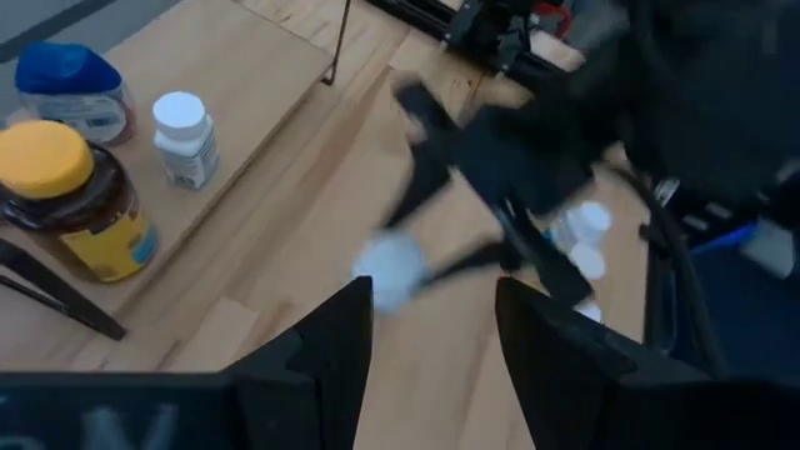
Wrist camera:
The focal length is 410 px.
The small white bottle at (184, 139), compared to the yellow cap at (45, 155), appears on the right side in the image.
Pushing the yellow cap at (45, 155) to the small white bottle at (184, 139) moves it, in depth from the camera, farther
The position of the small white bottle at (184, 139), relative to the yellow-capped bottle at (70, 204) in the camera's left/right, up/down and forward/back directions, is 0.02 metres right, 0.06 metres up and 0.09 metres forward.
